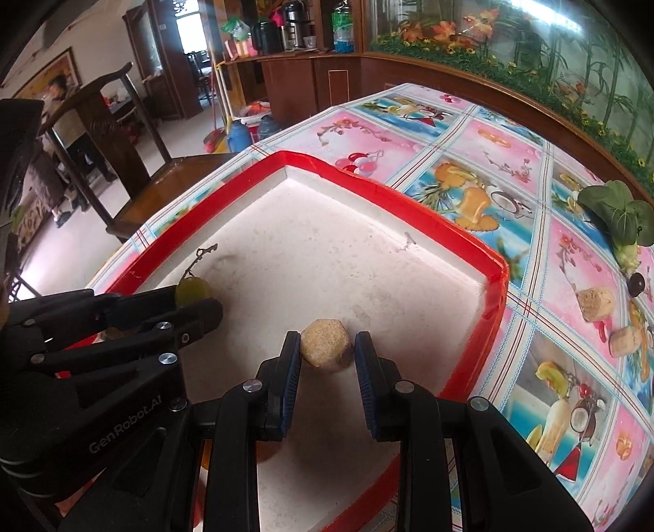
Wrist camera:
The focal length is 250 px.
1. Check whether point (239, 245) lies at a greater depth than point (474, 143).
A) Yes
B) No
B
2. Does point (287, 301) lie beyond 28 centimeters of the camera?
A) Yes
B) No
B
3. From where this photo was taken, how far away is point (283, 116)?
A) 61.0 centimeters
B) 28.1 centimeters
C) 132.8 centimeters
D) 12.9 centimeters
C
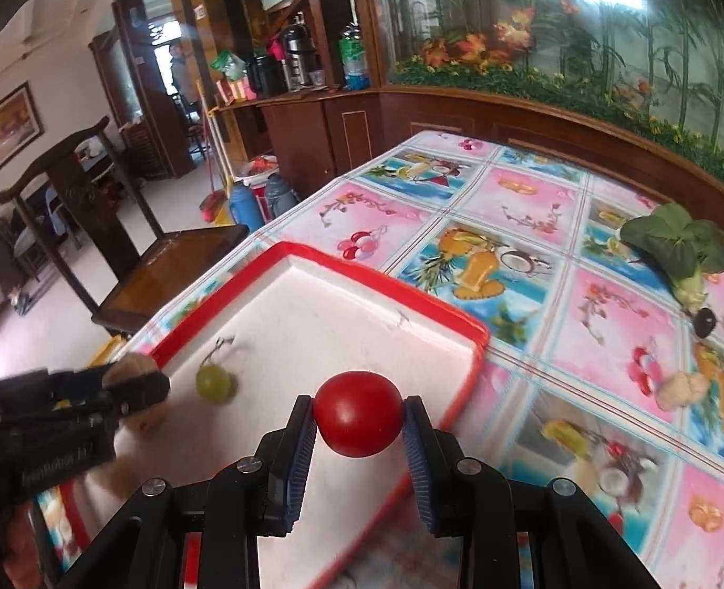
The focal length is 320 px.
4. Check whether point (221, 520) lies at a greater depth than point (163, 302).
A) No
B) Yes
A
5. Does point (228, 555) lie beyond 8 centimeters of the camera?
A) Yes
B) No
B
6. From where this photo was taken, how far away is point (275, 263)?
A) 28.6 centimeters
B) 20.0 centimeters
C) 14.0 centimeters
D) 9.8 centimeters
A
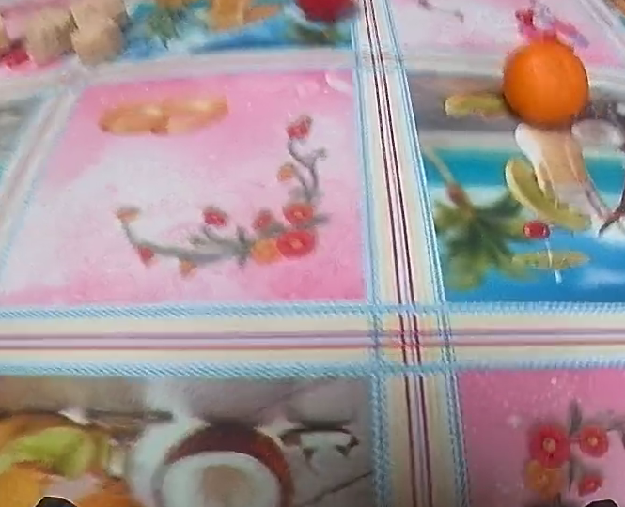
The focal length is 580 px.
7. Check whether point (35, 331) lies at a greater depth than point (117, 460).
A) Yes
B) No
A
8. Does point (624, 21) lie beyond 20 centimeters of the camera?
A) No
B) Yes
B
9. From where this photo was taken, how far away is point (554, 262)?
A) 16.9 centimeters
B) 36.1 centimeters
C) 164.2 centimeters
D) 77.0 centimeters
A
